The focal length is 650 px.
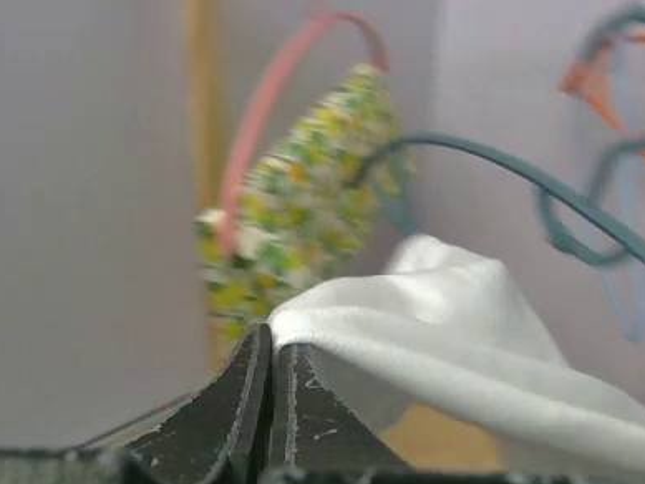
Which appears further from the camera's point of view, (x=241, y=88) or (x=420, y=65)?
(x=420, y=65)

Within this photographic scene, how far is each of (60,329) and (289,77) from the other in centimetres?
38.9

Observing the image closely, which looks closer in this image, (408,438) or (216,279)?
(216,279)

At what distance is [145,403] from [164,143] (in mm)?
353

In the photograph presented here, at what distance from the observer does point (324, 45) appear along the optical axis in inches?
30.63

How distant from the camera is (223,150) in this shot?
687 mm

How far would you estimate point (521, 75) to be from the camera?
0.813 meters

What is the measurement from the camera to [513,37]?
2.646 ft

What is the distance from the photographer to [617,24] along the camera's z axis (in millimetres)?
597

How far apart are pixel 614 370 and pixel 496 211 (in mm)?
256

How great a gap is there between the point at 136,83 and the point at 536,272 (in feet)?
1.847

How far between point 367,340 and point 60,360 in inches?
26.60

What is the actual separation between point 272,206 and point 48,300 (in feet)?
1.047

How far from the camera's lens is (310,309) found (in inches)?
6.18

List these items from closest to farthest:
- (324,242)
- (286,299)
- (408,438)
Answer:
(286,299) < (324,242) < (408,438)

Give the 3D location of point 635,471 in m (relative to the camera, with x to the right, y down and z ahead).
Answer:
(0.088, 0.065, 0.181)

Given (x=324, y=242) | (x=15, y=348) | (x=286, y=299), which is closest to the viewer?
(x=286, y=299)

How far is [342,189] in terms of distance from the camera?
636mm

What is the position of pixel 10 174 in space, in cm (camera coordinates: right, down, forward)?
(-30.2, -6.5, 62.1)

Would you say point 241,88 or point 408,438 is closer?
point 241,88

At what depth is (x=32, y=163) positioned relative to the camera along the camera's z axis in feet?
2.071

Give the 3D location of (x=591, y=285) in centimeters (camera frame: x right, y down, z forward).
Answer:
(33.7, 5.6, 81.9)

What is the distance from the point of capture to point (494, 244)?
3.024 ft
